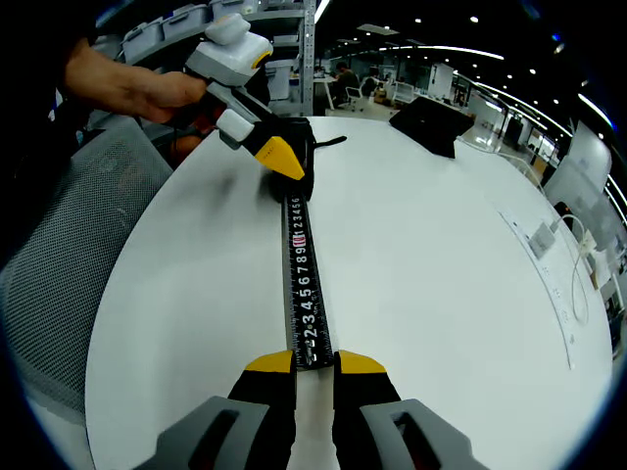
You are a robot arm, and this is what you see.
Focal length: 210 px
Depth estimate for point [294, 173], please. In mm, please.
192 millimeters, roughly.
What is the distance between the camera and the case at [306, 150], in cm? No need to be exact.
19 centimeters from the camera.
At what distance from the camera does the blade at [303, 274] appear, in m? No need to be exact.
0.15 meters.
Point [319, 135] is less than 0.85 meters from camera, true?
Yes.
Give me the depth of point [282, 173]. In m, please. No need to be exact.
Around 0.20 meters.
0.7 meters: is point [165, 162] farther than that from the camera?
No.
